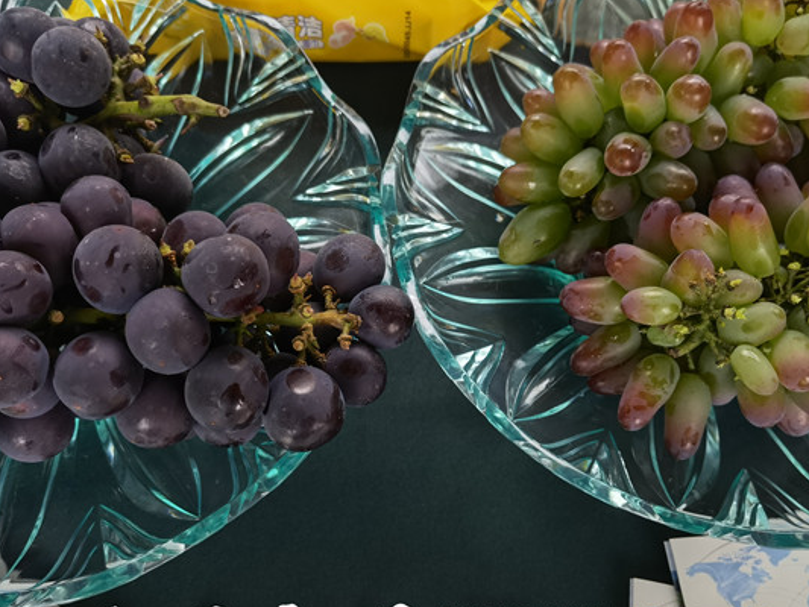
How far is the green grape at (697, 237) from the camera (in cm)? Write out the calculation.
Edge pixels: (670, 226), (729, 248)
Real size: about 2.3 cm
Size in pixels = sqrt((729 - 670)^2 + (248 - 226)^2) = 63 px
Focal length: about 850 px
Distance = focal length * real size / size in pixels = 850 * 2.3 / 63 = 31.0 cm
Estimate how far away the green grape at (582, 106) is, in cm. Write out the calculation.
Edge pixels: (564, 65), (593, 137)
Real size: about 2.9 cm
Size in pixels = sqrt((593 - 564)^2 + (137 - 65)^2) = 78 px
Distance = focal length * real size / size in pixels = 850 * 2.9 / 78 = 31.6 cm
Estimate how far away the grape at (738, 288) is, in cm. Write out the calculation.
Edge pixels: (719, 290), (763, 290)
Real size: about 1.7 cm
Size in pixels = 763 - 719 = 44 px
Distance = focal length * real size / size in pixels = 850 * 1.7 / 44 = 32.8 cm
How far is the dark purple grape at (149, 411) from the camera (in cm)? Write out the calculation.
Edge pixels: (115, 421), (192, 421)
Real size: about 2.8 cm
Size in pixels = 192 - 115 = 77 px
Distance = focal length * real size / size in pixels = 850 * 2.8 / 77 = 30.9 cm
